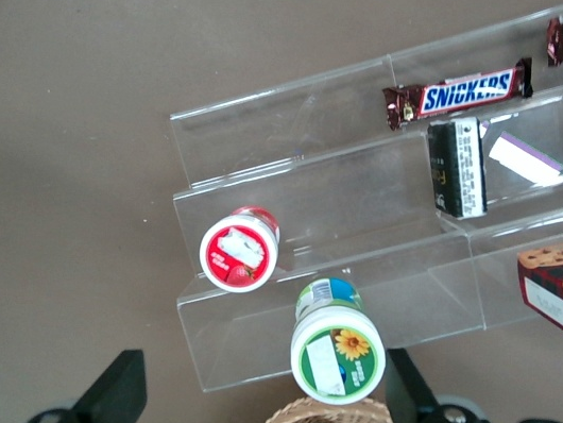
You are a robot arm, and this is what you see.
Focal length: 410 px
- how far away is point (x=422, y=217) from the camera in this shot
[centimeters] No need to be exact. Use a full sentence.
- Measured from the camera, point (x=422, y=217) is 37 centimeters away.
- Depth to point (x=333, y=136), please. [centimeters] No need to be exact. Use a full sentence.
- In camera coordinates, point (x=333, y=136) has a depth of 44 centimeters.
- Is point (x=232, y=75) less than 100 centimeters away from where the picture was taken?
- yep
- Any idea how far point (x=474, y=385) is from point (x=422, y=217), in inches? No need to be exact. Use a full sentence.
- Measured point to point, point (x=474, y=385) and point (x=422, y=217) are 10 inches apart.
